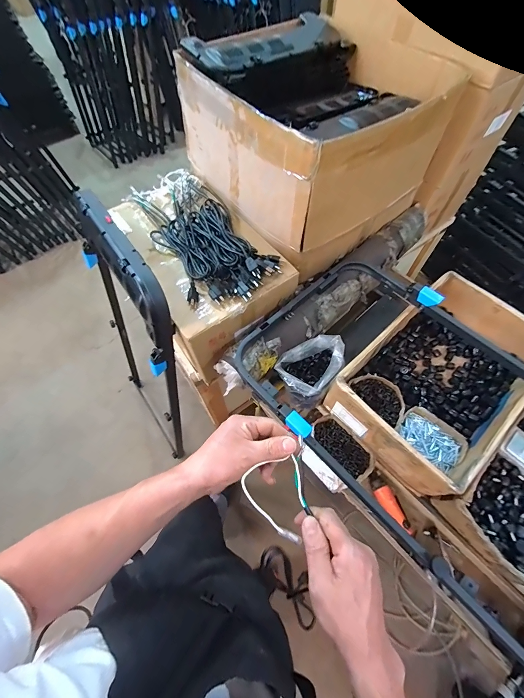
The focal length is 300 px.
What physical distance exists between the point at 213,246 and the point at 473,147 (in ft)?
2.781

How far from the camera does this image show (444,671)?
1078mm

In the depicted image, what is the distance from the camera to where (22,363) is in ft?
5.953

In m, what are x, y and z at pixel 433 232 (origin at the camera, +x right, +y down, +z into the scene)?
(0.724, -0.491, 1.267)

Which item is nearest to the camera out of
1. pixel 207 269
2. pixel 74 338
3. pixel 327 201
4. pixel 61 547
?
pixel 61 547

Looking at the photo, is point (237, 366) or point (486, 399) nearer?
point (237, 366)

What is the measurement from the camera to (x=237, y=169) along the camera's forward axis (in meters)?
0.781

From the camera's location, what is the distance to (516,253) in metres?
1.415

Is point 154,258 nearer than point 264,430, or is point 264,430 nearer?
point 264,430

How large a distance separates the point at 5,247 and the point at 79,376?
1.172 meters

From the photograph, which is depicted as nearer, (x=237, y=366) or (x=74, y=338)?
(x=237, y=366)

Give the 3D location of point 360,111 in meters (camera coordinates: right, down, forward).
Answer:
(0.260, -0.627, 0.794)

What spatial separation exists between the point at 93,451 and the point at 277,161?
1.614 meters

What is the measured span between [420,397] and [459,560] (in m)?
0.410

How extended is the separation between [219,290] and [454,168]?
848 mm

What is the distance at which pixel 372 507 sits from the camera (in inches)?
22.92

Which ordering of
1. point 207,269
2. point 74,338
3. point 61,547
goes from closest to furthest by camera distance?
1. point 61,547
2. point 207,269
3. point 74,338

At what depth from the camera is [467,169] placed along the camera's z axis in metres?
1.010

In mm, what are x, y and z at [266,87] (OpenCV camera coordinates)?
(13, -688, 791)

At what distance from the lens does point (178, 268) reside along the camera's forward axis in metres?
0.813

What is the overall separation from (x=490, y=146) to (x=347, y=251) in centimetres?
59.6

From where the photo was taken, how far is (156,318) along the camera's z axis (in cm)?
66.2

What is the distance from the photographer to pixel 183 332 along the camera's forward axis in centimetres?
69.9
